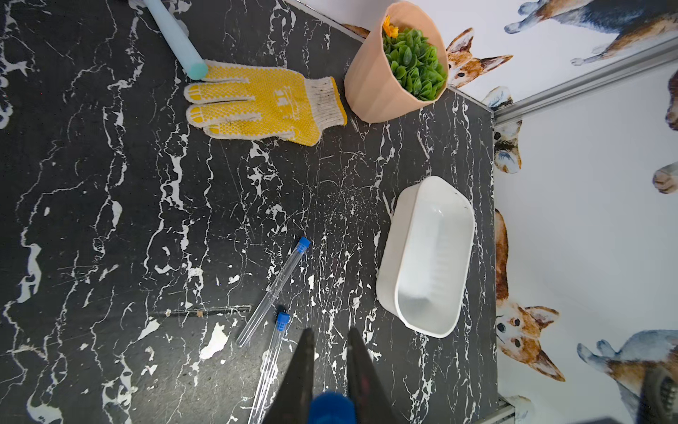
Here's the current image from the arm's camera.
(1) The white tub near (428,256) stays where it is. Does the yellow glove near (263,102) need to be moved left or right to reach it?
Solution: Right
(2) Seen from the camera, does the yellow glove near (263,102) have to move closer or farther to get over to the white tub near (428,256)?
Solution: Farther
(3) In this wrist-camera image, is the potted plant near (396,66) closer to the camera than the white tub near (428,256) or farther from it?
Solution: Closer
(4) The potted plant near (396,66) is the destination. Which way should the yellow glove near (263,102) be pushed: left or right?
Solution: Right
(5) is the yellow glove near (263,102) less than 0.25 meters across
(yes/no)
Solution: Yes
